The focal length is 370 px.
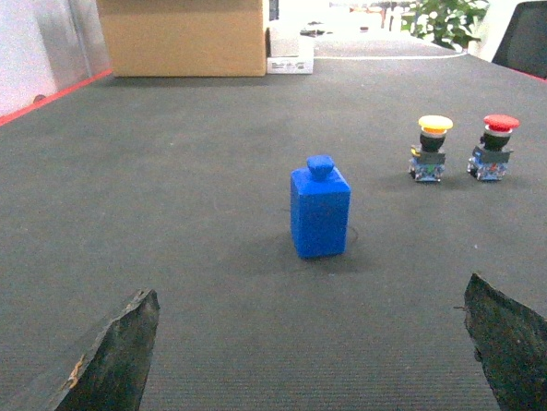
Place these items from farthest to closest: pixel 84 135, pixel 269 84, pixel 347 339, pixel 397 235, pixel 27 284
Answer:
pixel 269 84 > pixel 84 135 > pixel 397 235 > pixel 27 284 > pixel 347 339

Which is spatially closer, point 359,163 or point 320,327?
point 320,327

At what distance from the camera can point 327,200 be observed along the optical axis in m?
0.33

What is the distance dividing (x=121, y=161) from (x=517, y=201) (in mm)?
544

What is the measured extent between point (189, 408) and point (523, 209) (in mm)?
409

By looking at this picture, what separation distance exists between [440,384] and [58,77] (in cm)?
112.4

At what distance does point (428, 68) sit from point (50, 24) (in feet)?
3.57

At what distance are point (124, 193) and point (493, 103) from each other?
795 mm

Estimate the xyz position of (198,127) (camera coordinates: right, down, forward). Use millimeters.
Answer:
(-141, -146, 710)

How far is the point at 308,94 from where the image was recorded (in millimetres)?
916

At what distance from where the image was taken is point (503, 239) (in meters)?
0.38

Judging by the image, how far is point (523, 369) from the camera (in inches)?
3.10

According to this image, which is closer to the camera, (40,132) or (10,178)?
(10,178)

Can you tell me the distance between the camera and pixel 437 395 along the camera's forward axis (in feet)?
0.78

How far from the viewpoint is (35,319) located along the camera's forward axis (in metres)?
0.30

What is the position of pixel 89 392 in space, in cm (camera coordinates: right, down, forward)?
(-3.4, 3.5, 6.8)

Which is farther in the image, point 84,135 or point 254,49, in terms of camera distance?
point 254,49

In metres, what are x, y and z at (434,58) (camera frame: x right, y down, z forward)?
(0.588, -0.536, 1.369)

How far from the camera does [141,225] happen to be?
41.5 cm

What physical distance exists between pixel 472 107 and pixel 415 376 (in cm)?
73.1

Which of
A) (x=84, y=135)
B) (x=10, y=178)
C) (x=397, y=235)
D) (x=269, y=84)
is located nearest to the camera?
(x=397, y=235)

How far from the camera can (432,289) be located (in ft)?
1.04

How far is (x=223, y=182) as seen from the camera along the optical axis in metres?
0.50
